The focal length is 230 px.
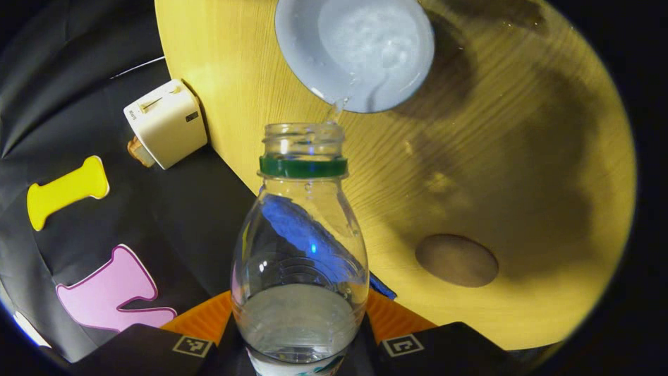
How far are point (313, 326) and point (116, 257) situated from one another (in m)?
0.454

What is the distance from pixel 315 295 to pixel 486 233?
16.5 centimetres

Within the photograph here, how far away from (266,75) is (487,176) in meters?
0.214

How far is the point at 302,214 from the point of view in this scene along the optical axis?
77 mm

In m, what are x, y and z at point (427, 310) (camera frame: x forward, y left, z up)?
(0.385, -0.213, -0.294)

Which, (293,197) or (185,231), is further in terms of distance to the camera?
(185,231)

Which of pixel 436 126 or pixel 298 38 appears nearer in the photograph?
pixel 298 38

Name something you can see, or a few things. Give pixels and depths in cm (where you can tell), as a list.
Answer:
- water bottle (299,259)
- round coaster (456,259): 20.4 cm
- teacup (355,38): 8.4 cm

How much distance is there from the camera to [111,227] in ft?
0.898

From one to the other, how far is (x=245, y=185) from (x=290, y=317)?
42.4cm

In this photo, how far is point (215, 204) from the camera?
0.401 meters

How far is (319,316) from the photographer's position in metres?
0.072

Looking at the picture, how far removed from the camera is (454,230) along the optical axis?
0.185 m

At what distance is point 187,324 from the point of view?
0.065 meters

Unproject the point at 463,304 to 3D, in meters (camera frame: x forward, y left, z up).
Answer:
(0.286, -0.234, -0.223)

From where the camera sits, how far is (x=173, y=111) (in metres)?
0.310

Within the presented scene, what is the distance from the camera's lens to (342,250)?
0.080 m

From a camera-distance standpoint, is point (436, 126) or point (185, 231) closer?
point (436, 126)
